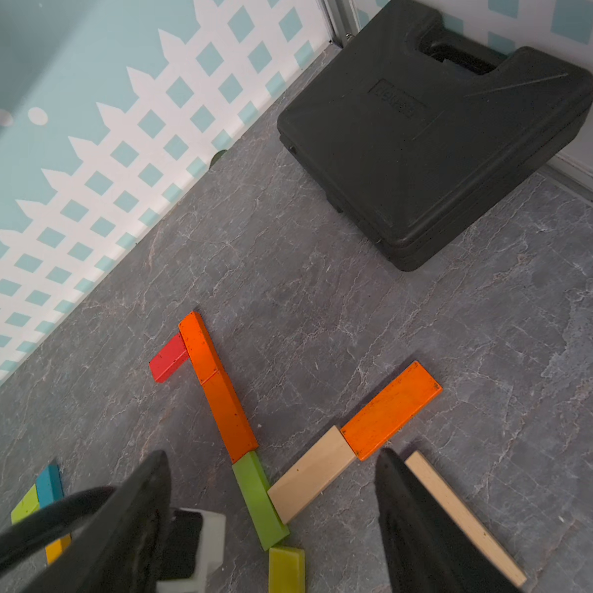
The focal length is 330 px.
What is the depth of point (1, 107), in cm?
40.9
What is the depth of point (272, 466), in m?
0.33
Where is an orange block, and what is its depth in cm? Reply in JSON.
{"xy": [414, 388], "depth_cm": 28.0}
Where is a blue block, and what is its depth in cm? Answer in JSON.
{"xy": [48, 480], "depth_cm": 47.0}
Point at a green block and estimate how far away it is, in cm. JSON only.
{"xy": [249, 474], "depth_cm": 33.0}
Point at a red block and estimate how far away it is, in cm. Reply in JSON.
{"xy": [167, 361], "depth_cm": 43.1}
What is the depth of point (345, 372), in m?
0.33
